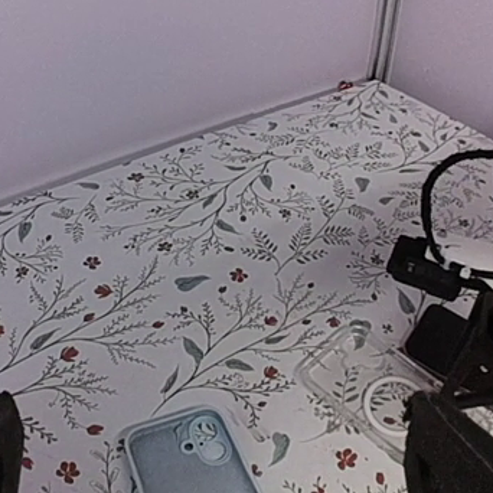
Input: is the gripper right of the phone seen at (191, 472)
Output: Yes.
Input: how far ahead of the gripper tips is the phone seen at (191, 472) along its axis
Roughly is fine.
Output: About 12 centimetres.
